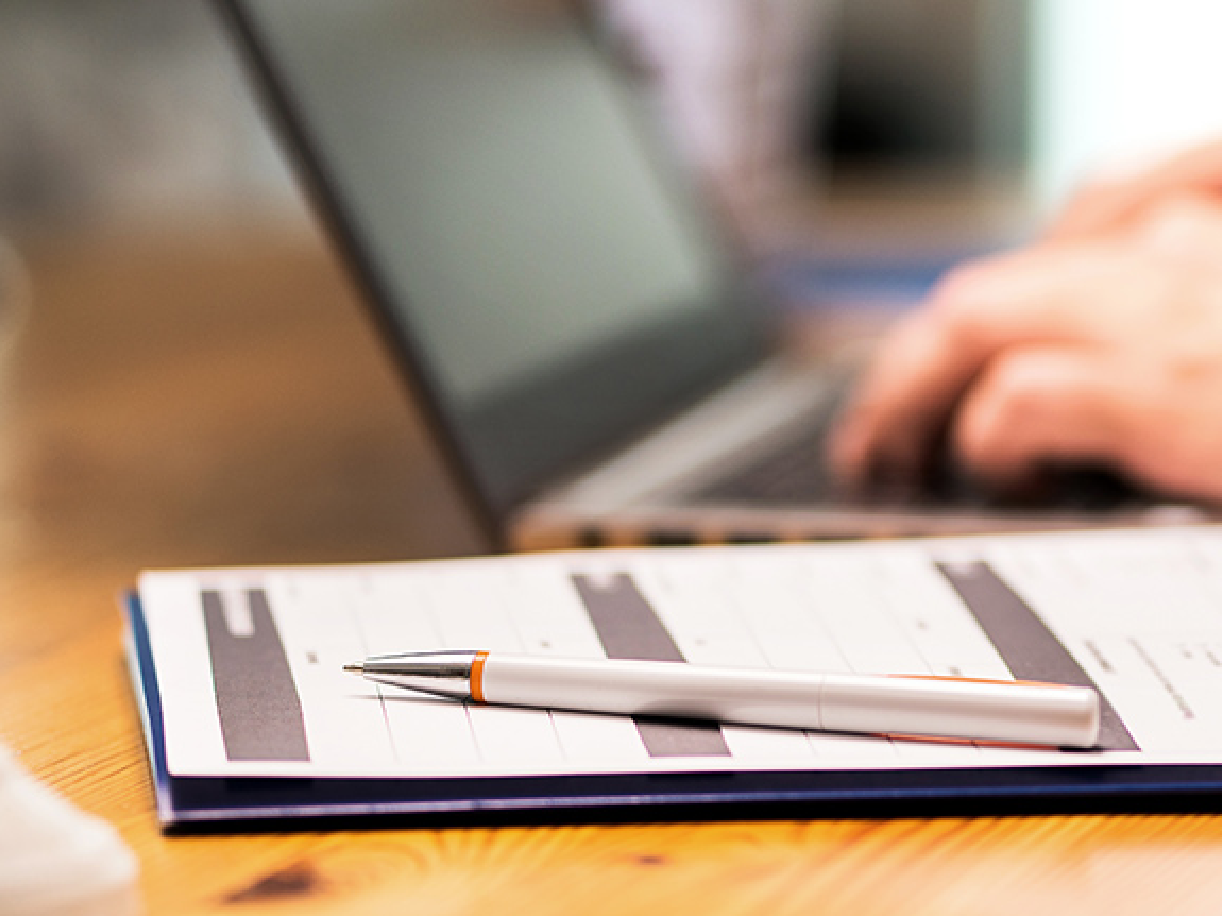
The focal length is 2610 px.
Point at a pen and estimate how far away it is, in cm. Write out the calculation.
Position in the image: (757, 696)
Edges: (343, 668), (1097, 717)
Apparent size = √((1097 - 343)² + (717 - 668)²) = 756 px
Real size ≈ 12.9 cm
Depth = focal length · real size / apparent size = 2610 · 12.9 / 756 = 44.5 cm
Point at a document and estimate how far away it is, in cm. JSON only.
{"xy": [997, 606], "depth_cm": 51.8}
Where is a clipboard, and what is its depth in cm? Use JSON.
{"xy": [959, 768], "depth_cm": 43.7}
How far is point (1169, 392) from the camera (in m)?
0.66
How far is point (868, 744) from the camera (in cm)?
44.5
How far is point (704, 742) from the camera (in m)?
0.44
